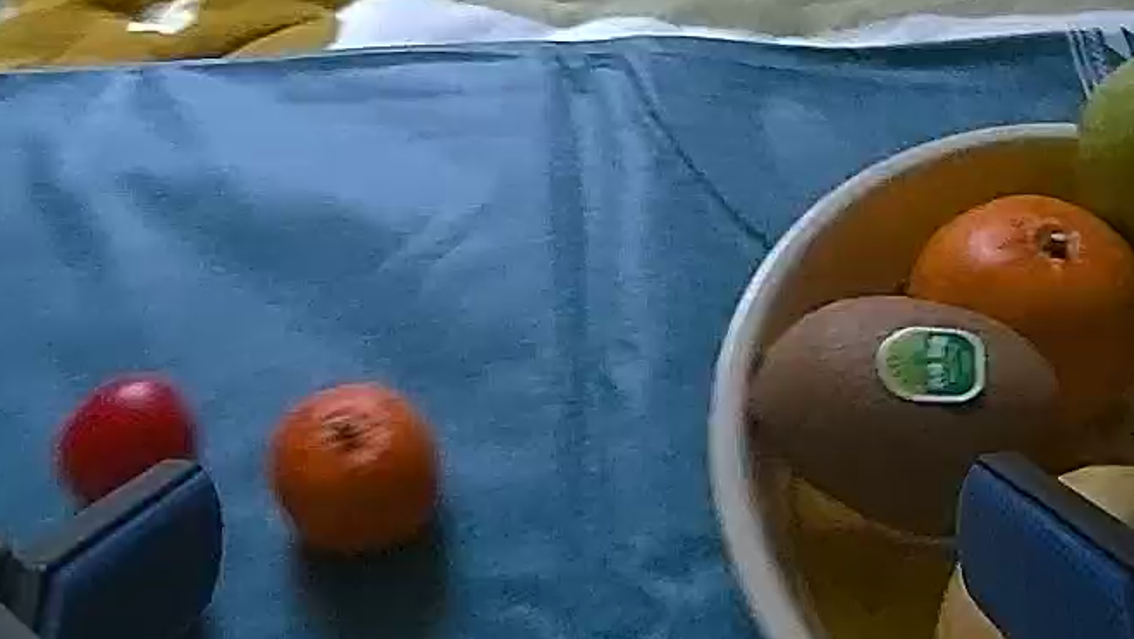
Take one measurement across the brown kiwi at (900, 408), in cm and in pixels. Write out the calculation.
True size ≈ 4.5 cm
Opposite edges: (846, 504), (959, 308)
Size in the image = √((959 − 846)² + (504 − 308)²) = 226 px
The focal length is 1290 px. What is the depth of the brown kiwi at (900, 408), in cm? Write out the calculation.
Distance from the camera = focal length × true size ÷ size in the image = 1290 × 4.5 ÷ 226 = 25.7 cm
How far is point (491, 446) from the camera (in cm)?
30.0
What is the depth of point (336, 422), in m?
0.27
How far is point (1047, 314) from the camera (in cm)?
26.8
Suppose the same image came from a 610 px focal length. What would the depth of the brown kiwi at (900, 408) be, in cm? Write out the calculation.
Distance from the camera = focal length × true size ÷ size in the image = 610 × 4.5 ÷ 226 = 12.1 cm
